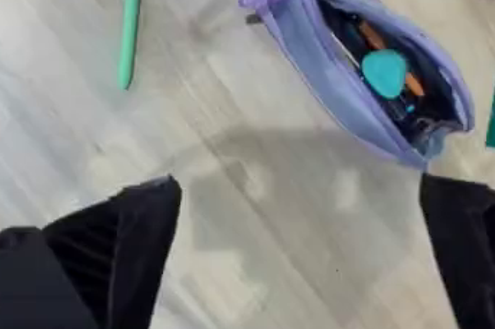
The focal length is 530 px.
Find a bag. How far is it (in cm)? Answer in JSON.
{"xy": [365, 56], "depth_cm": 43.8}
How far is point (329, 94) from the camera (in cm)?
38.9
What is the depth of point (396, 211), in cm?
49.3
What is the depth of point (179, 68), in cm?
45.8
